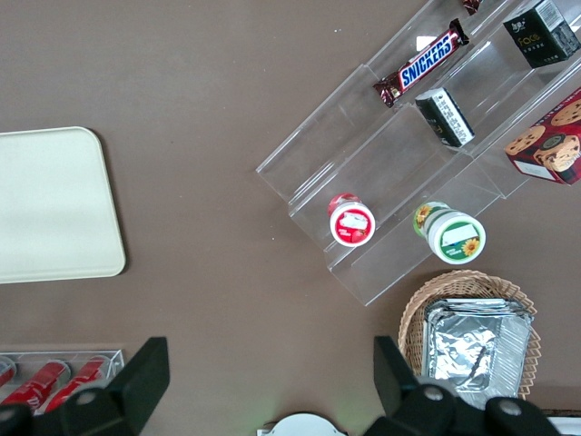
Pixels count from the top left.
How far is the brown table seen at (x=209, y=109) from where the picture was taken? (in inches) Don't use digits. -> twenty-two inches
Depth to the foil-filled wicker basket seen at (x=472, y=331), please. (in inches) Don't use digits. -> twenty-three inches
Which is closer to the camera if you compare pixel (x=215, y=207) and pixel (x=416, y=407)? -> pixel (x=416, y=407)
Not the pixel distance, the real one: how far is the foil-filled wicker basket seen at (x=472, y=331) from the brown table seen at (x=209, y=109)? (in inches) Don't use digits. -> twenty-two inches
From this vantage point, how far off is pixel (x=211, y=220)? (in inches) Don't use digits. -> twenty-four inches
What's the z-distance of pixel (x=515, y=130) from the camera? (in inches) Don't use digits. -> twenty-one inches
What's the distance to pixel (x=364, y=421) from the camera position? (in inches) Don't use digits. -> twenty-nine inches
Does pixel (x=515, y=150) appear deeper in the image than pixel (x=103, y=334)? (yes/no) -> no
